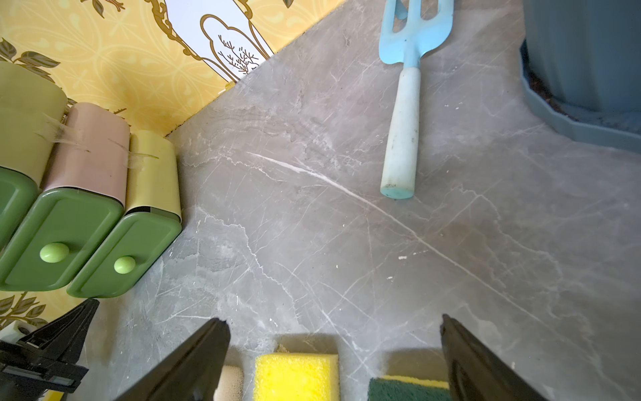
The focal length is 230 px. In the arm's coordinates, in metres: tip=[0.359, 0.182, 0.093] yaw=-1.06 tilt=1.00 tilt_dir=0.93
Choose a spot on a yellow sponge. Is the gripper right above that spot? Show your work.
Yellow sponge: at (296, 376)
Spot straight below the gripper: (394, 322)
Error right in the picture ≈ -0.073 m
Error up in the picture ≈ -0.036 m
Picture right, in the arm's axes = (cos(yaw), sin(yaw)) = (cos(-1.06), sin(-1.06)) = (0.489, -0.872)
Picture up, in the arm's axes = (-sin(yaw), cos(yaw)) = (0.872, 0.489)
Move = error right × picture right + error up × picture up = -0.073 × (0.489, -0.872) + (-0.036) × (0.872, 0.489) = (-0.067, 0.046) m
Target = tip + move = (0.359, 0.182) + (-0.067, 0.046) = (0.292, 0.228) m
Length of the move = √((-0.067)² + 0.046²) = 0.081 m
Lined up (within 0.02 m)? 0.081 ≥ 0.02, so no
